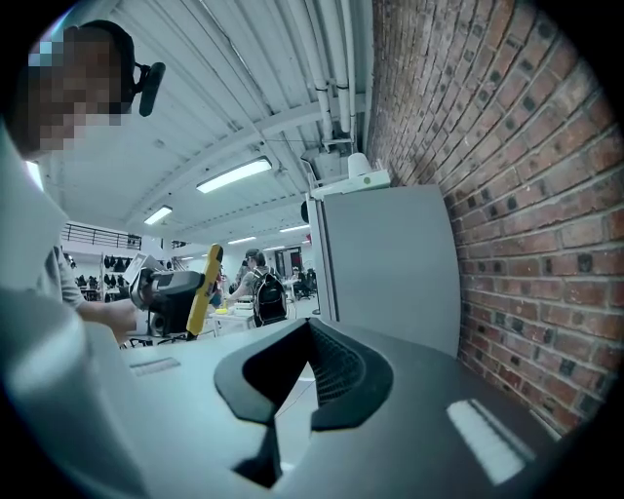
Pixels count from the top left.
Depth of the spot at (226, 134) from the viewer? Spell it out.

one hundred forty centimetres

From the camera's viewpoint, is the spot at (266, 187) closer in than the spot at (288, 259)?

yes

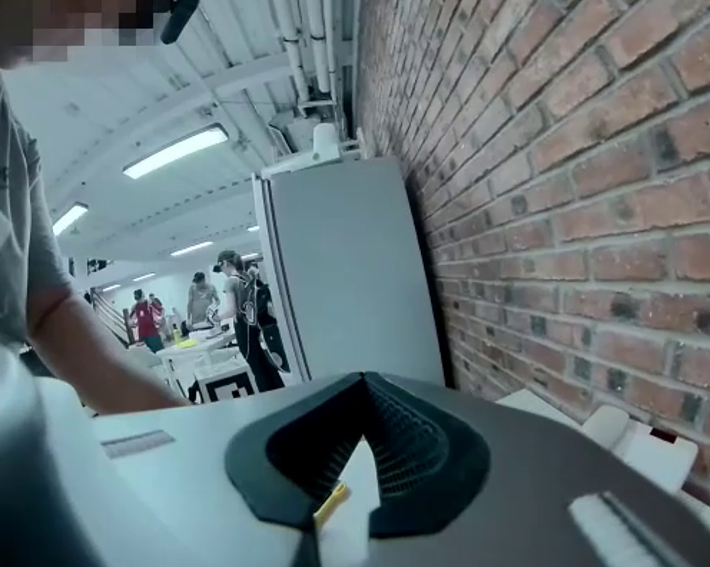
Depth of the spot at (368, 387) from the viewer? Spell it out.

ten centimetres

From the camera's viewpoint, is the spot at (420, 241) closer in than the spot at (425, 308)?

no

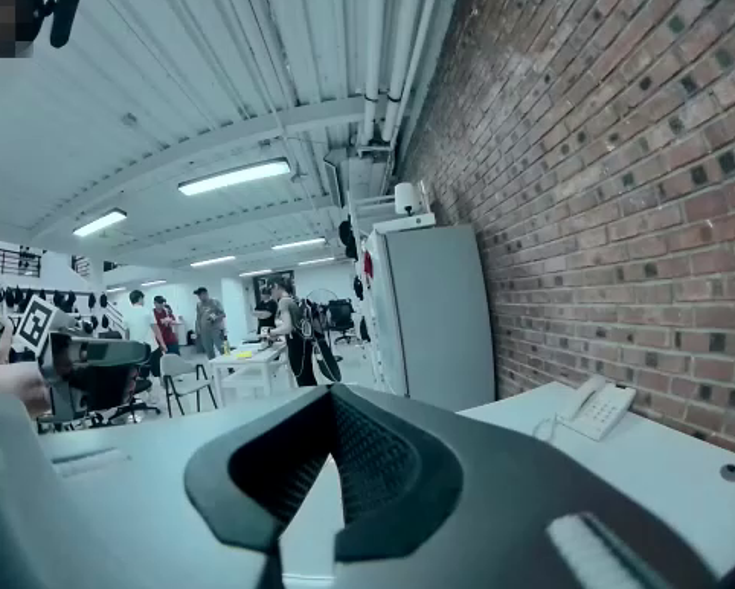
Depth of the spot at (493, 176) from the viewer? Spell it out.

ninety-eight centimetres

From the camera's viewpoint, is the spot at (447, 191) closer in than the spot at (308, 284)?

yes

